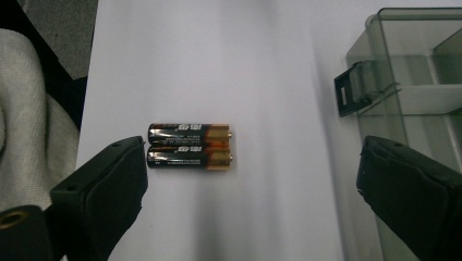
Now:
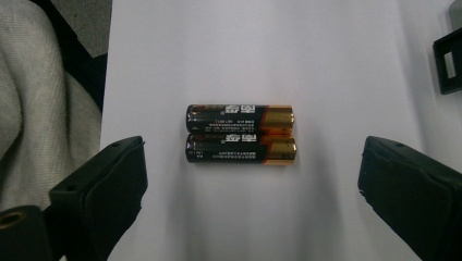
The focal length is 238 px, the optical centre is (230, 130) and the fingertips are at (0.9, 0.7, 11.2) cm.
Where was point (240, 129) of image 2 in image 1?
[190, 142]
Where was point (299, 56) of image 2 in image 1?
[239, 85]
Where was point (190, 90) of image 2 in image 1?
[153, 111]
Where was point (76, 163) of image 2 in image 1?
[53, 174]
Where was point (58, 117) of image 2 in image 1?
[38, 134]
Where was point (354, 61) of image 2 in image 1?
[280, 90]
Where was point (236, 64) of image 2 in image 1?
[191, 91]
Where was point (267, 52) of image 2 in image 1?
[215, 82]
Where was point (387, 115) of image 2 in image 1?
[303, 132]
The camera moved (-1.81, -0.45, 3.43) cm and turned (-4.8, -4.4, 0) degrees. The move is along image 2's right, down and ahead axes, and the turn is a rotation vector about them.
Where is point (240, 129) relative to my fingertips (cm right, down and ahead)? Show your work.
Same point in image 1: (190, 142)
Lens distortion: small
With the camera's turn undone = (190, 142) rotated by (4.8, 4.4, 0) degrees = (209, 122)
Parallax in x = 209 - 240 = -31 px
Pixels from centre = 209 - 230 = -21 px
Depth = (focal length × move right - pixels from centre × move ahead) / parallax = (238 × (-1.81) - (-21) × 3.43) / (-31) = (-430.78 - (-72.03)) / (-31) = -358.75 / (-31) = 11.6 cm
Right of the camera = (x - centre x) × depth / focal length = (240 - 230) × 11.6 / 238 = 0.5 cm
Down from the camera = (y - centre y) × depth / focal length = (129 - 130) × 11.6 / 238 = 0.0 cm
From the fingertips = (right, down, depth) - fingertips = (0.5, 0.0, 11.6) - (0.9, 0.7, 11.2) = (-0.4, -0.7, 0.4) cm
Between the fingers? maybe
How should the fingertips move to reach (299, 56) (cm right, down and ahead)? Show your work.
Same point in image 1: (239, 85)
Lens distortion: small
With the camera's turn undone = (239, 85) rotated by (4.8, 4.4, 0) degrees = (258, 64)
Parallax in x = 258 - 299 = -41 px
Pixels from centre = 258 - 230 = 28 px
Depth = (focal length × move right - pixels from centre × move ahead) / parallax = (238 × (-1.81) - 28 × 3.43) / (-41) = (-430.78 - 96.04) / (-41) = -526.82 / (-41) = 12.8 cm
Right of the camera = (x - centre x) × depth / focal length = (299 - 230) × 12.8 / 238 = 3.7 cm
Down from the camera = (y - centre y) × depth / focal length = (56 - 130) × 12.8 / 238 = -4.0 cm
From the fingertips = (right, down, depth) - fingertips = (3.7, -4.0, 12.8) - (0.9, 0.7, 11.2) = (2.8, -4.7, 1.6) cm
Between the fingers? no
